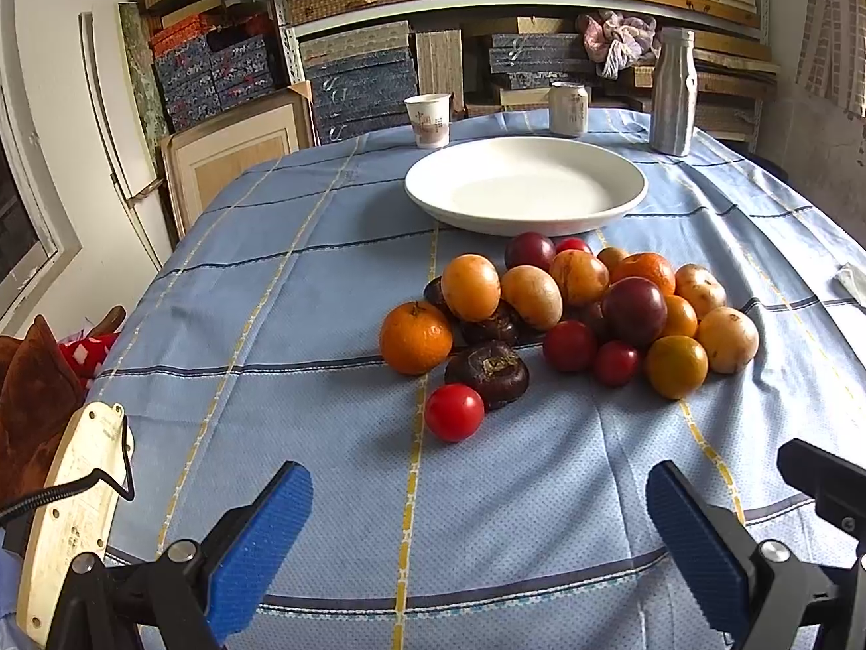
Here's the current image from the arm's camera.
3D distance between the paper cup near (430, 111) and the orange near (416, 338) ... 48.0 cm
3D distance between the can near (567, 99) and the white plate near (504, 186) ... 26.4 cm
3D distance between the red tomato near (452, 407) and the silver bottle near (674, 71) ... 59.5 cm
